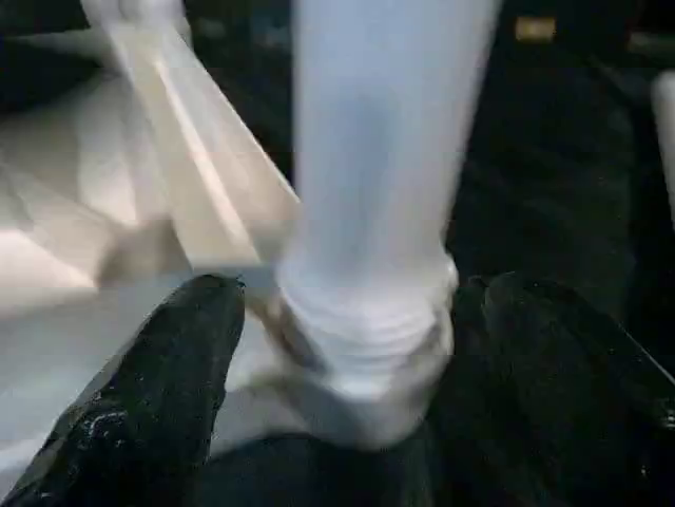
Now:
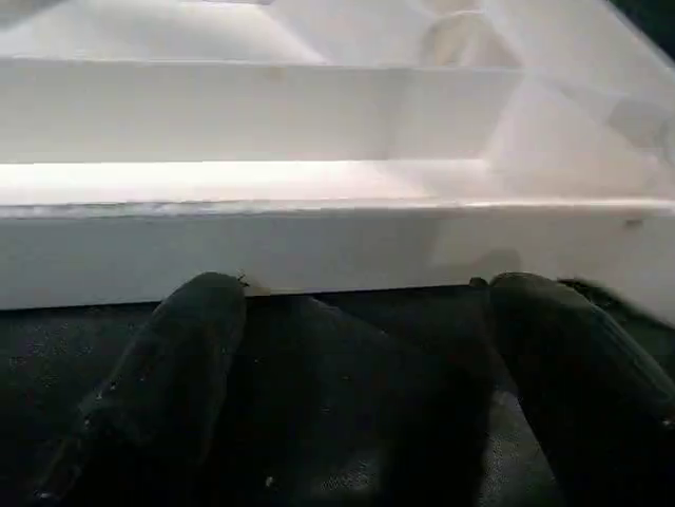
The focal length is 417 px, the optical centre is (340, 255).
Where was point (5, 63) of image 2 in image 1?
out of view
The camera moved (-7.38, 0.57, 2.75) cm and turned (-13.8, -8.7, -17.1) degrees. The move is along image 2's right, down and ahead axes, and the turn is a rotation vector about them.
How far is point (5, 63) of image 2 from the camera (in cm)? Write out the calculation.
Same point in image 1: out of view, so can't triangulate
Estimated depth ≈ 13.2 cm
